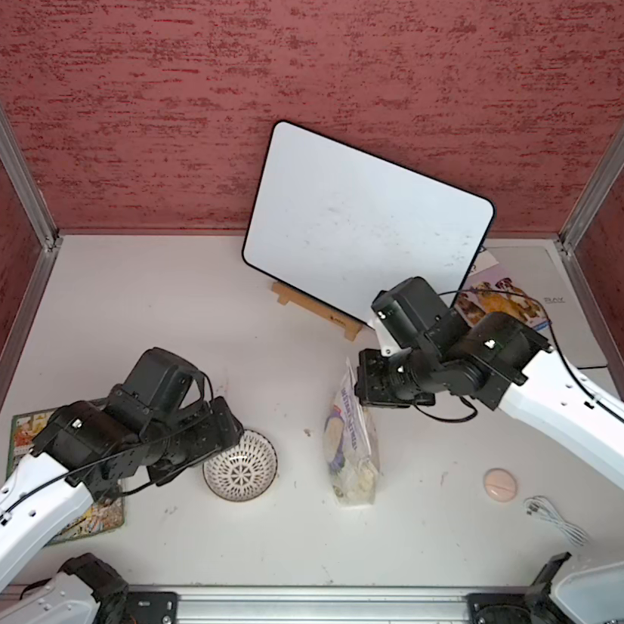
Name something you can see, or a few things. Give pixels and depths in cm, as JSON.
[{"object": "pink round puff", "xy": [500, 484], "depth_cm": 86.5}, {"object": "white board black rim", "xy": [344, 225], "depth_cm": 97.7}, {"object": "aluminium front rail", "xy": [267, 612], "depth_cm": 77.4}, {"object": "white coiled cable", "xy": [542, 507], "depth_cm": 84.3}, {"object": "wooden easel stand", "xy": [286, 295], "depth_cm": 107.3}]
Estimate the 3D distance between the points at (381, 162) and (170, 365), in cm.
53.3
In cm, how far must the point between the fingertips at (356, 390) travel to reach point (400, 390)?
12.8
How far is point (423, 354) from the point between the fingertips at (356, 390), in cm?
18.4
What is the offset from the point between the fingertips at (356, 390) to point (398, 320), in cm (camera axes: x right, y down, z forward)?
2.1, -10.8, -17.4
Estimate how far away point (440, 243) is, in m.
0.908
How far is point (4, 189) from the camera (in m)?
1.099
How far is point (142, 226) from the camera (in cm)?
126.7
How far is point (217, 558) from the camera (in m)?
0.811
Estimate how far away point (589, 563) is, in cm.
60.9
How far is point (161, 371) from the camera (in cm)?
56.2
